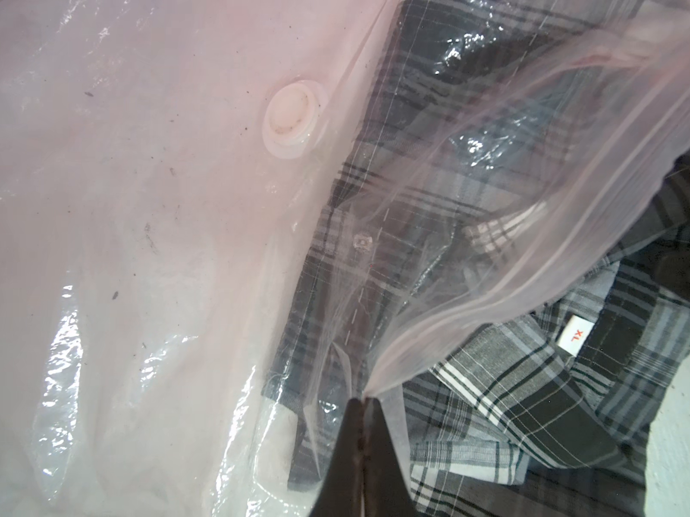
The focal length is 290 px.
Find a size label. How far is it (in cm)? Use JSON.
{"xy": [578, 329], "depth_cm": 17.0}
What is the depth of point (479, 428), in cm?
16.6
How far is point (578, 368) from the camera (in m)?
0.173
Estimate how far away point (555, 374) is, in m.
0.156
